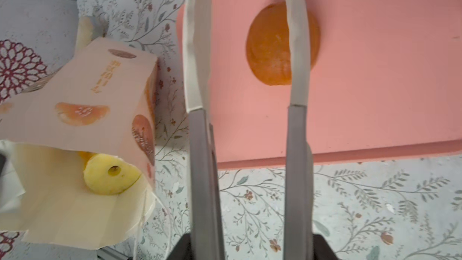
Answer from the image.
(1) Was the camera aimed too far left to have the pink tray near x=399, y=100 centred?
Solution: yes
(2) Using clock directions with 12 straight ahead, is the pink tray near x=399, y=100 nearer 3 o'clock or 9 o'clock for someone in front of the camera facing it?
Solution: 9 o'clock
